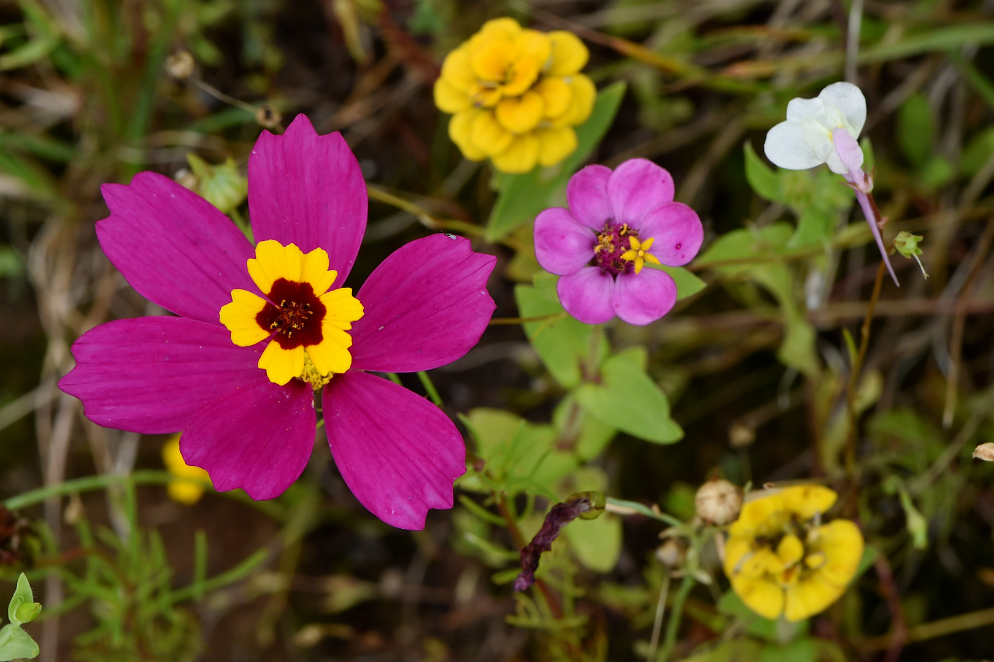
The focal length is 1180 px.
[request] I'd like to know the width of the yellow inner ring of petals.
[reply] 2.0cm
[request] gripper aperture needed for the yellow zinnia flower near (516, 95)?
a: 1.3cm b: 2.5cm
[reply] b
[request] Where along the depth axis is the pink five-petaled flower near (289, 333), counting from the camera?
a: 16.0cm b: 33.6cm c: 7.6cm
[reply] a
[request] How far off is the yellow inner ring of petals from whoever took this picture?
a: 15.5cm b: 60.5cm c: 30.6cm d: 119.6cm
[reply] a
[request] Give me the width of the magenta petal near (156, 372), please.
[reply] 1.5cm
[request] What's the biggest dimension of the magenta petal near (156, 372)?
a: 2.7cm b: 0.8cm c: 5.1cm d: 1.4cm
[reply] a
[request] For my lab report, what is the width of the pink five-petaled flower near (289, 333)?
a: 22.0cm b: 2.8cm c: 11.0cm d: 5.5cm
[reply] d
